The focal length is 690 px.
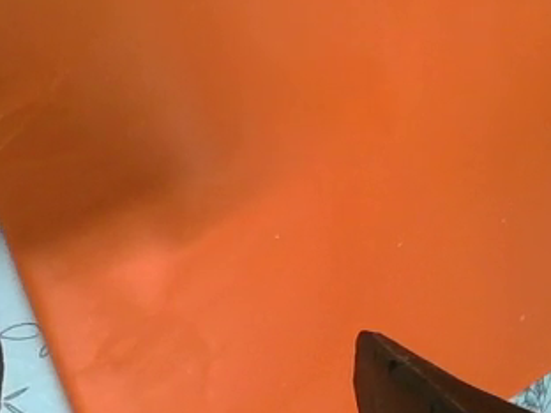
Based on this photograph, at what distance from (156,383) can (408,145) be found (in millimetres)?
99

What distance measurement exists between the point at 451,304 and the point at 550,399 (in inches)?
3.50

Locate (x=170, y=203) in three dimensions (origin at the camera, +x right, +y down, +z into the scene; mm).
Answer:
(-26, -1, 167)

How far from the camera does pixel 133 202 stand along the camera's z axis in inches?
6.35

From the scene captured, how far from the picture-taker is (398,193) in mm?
211

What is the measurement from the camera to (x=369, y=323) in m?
0.219

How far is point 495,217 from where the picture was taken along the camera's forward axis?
0.788 ft

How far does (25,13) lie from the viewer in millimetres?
137

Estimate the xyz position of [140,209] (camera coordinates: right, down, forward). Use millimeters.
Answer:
(-32, 1, 163)

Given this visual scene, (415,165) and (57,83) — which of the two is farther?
(415,165)

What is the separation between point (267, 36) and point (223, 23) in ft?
0.043

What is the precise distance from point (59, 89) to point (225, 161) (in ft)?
0.152

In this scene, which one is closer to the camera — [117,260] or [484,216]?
[117,260]

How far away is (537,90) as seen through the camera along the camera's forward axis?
0.235m

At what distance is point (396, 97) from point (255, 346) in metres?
0.080

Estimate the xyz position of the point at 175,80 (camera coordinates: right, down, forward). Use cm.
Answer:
(-2.3, -2.9, 16.0)

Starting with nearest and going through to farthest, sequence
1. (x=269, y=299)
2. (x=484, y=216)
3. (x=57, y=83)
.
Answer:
(x=57, y=83)
(x=269, y=299)
(x=484, y=216)

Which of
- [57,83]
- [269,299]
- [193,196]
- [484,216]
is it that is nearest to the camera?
[57,83]

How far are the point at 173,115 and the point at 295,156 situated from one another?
0.038 m

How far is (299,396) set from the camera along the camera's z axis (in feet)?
0.688

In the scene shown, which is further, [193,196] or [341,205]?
[341,205]

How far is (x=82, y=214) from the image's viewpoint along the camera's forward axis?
6.08 inches

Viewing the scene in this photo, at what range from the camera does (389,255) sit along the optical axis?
0.216 metres
